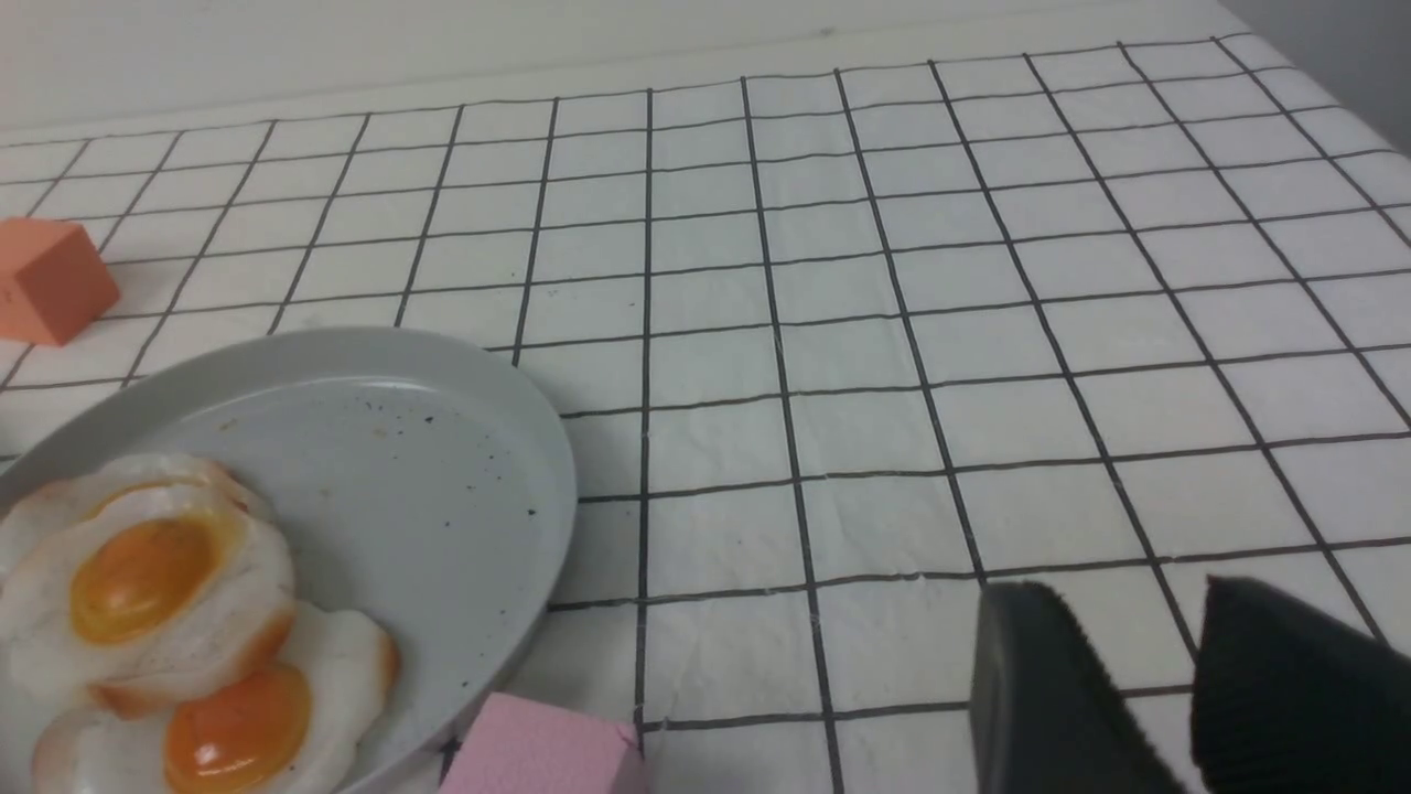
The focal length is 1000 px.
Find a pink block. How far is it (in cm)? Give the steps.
Position in the image: (540, 750)
Edge pixels: (462, 743), (635, 743)
Apparent size = 635 - 462 = 173 px
True size ≈ 3.7 cm
Distance = focal length × true size / apparent size = 1000 × 3.7 / 173 = 21.4 cm
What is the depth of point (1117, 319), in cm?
35.3
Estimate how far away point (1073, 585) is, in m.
0.273
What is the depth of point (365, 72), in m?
0.525
